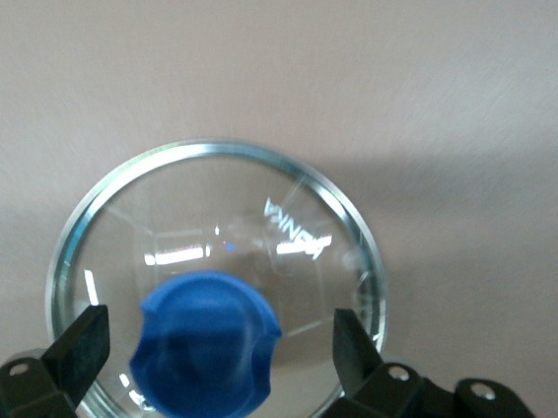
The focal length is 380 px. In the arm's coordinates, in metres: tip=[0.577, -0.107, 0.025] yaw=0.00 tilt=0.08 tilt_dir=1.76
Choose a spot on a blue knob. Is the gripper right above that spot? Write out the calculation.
Blue knob: pixel (208, 344)
Spot straight below the gripper: (221, 330)
Offset right in the picture ≈ -0.003 m
Offset up in the picture ≈ 0.001 m
Picture right, in the arm's axes = (cos(yaw), sin(yaw)) = (cos(0.00), sin(0.00)) = (1.000, 0.000)
Picture up, in the arm's axes = (-sin(yaw), cos(yaw)) = (0.000, 1.000)
Move = offset right × picture right + offset up × picture up = -0.003 × (1.000, 0.000) + 0.001 × (0.000, 1.000) = (-0.003, 0.001) m
Goal = tip + move = (0.577, -0.107) + (-0.003, 0.001) = (0.574, -0.106) m
Distance to move = √((-0.003)² + 0.001²) = 0.003 m
Lined up (within 0.02 m)? 0.003 < 0.02, so yes
